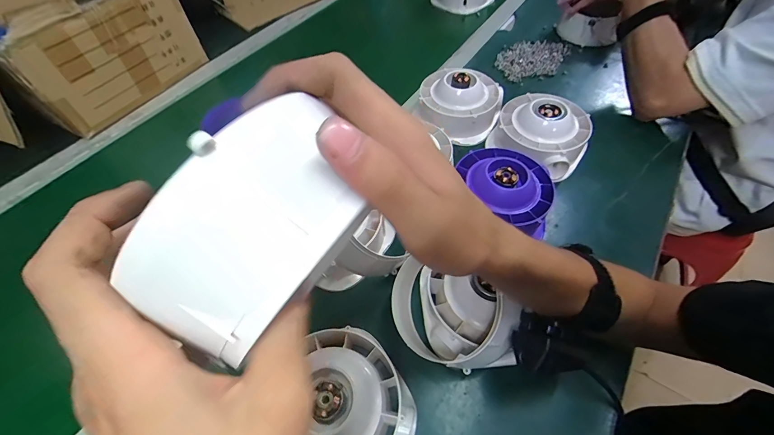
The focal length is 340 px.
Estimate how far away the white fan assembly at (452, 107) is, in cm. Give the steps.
Edges: (426, 77), (493, 128)
True span ~ 14.2 cm
Span in the image = sqrt((493 - 426)**2 + (128 - 77)**2) = 84 px
Distance from the camera = focal length * true span / span in the image = 340 * 14.2 / 84 = 57.5 cm
